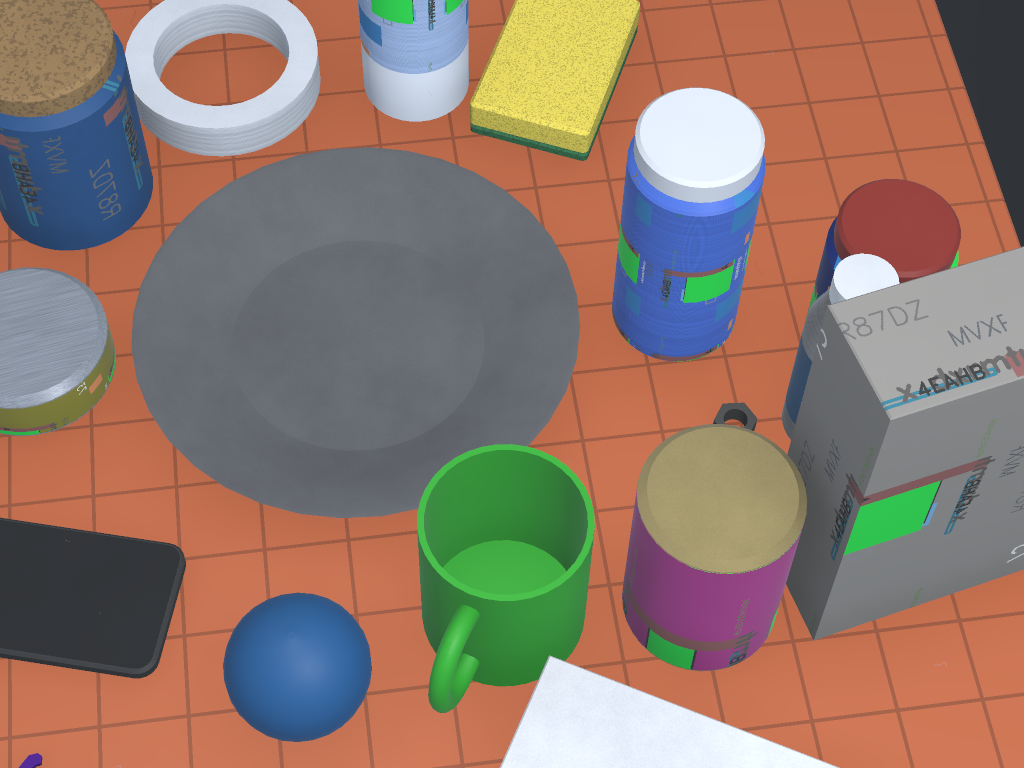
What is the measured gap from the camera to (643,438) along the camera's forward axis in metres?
0.97

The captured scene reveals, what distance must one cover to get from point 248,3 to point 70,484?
1.019 ft

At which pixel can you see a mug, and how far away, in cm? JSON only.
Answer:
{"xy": [502, 548], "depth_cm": 93.4}

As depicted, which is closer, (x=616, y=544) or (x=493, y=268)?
(x=616, y=544)

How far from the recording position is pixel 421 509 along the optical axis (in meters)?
0.85

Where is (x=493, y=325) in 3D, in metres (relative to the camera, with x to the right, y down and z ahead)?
(-0.010, -0.031, 1.002)

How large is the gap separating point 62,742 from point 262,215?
303mm

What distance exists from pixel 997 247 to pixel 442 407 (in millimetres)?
318

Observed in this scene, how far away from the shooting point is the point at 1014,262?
784 millimetres

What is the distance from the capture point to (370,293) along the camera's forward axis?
1.01 meters

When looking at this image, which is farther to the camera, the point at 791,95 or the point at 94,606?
the point at 791,95

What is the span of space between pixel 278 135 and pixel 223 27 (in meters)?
0.09

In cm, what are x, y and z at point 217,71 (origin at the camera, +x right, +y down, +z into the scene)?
(-16.9, -17.9, 110.0)

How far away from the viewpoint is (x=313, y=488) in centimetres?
93.6

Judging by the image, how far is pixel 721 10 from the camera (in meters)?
1.13

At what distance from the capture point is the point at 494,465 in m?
0.87

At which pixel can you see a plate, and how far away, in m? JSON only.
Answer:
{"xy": [353, 329], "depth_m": 1.001}

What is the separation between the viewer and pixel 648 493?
2.723 feet

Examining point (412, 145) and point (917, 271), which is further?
point (412, 145)
